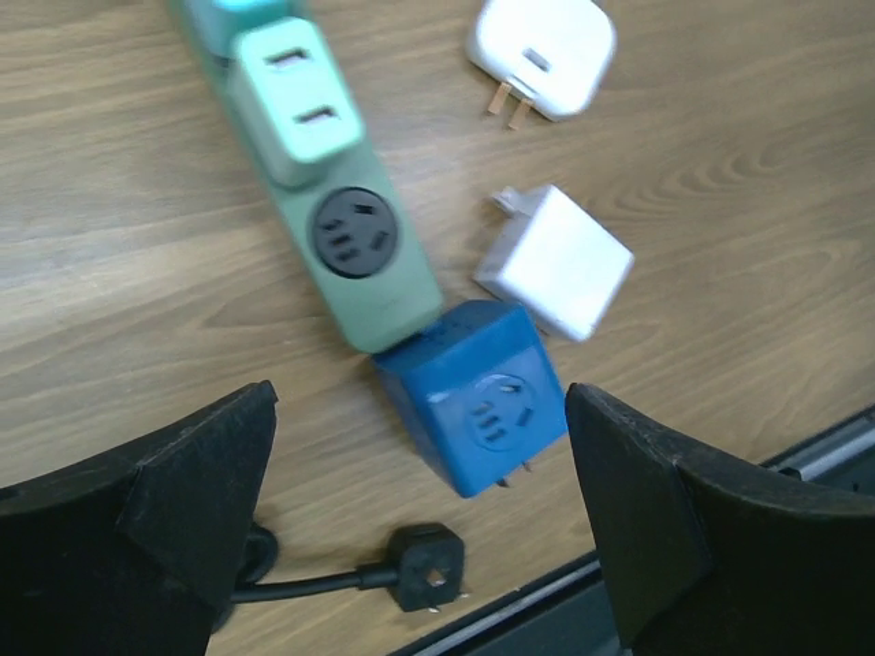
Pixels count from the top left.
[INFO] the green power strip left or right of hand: left
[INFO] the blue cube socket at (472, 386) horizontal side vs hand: right
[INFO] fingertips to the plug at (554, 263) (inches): 4.9
